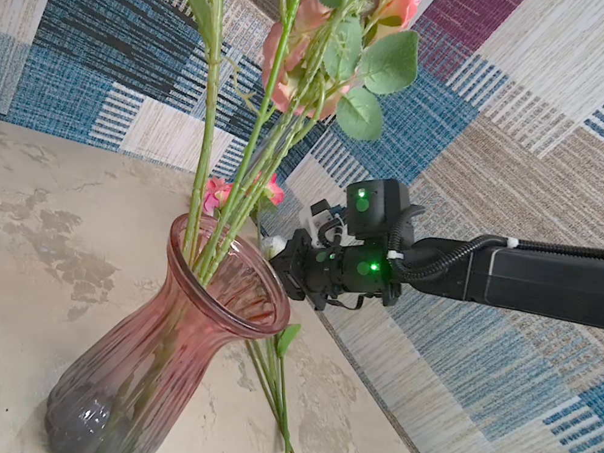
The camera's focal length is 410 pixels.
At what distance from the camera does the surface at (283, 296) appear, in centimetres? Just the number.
29.4
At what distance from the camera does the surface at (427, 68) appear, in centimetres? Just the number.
86.0
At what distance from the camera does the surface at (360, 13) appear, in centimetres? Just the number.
31.2
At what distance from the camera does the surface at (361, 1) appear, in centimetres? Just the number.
27.8
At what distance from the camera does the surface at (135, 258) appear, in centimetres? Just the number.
54.5
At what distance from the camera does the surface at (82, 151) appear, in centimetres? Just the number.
63.4
